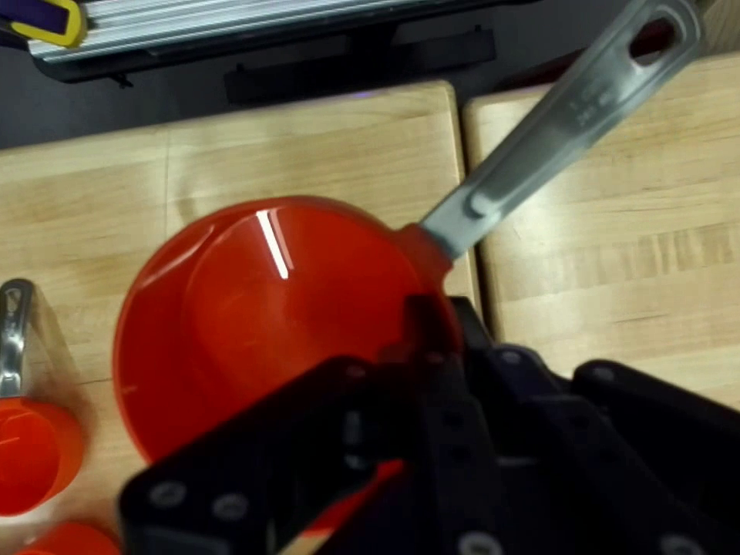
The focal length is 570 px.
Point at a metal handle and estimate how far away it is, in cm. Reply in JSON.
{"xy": [606, 85], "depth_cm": 13.4}
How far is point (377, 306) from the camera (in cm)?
17.5
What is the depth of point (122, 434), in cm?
36.8
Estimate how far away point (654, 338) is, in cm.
36.3
